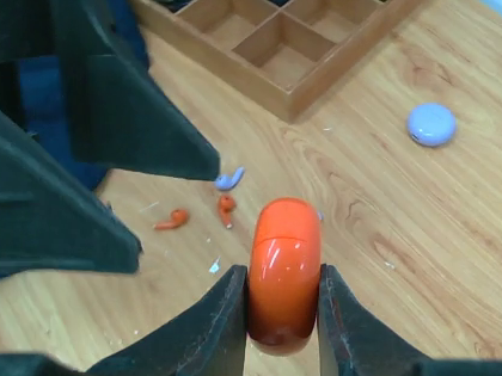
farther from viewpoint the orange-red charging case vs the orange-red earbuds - The orange-red earbuds.
